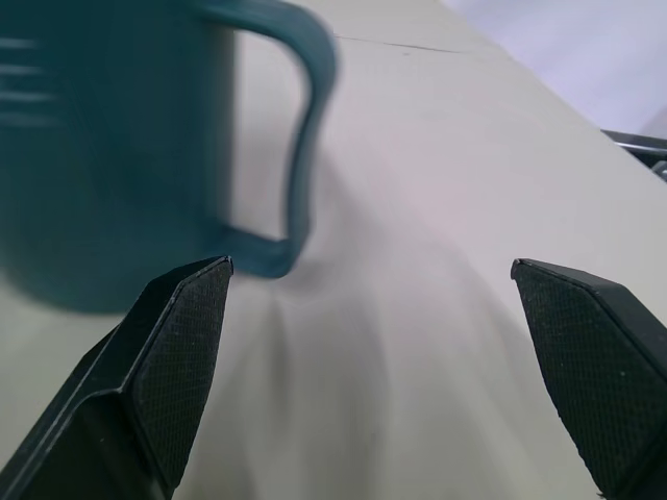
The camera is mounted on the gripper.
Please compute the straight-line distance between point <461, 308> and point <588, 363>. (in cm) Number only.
7.2
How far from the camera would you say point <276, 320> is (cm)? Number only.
12.9
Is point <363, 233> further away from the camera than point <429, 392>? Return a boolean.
True
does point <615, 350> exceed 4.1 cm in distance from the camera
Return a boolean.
True
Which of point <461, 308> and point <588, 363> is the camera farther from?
point <461, 308>
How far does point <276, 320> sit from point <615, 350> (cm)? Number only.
8.9
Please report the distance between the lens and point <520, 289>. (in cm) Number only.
9.6
